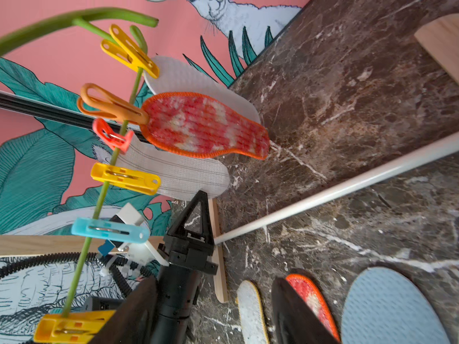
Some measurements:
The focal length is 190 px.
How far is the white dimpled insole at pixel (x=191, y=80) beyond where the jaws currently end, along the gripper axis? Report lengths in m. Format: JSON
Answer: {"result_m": 0.203}
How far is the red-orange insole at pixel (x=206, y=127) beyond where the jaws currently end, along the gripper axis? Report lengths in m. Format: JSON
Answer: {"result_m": 0.180}
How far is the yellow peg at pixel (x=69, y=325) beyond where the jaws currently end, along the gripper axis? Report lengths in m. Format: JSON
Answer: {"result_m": 0.012}
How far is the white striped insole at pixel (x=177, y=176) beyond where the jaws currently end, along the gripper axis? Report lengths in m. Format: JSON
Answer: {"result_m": 0.184}
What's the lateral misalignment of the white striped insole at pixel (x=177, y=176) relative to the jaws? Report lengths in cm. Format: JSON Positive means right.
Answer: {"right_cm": -5.1}
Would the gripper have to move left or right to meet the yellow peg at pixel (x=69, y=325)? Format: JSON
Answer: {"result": "left"}
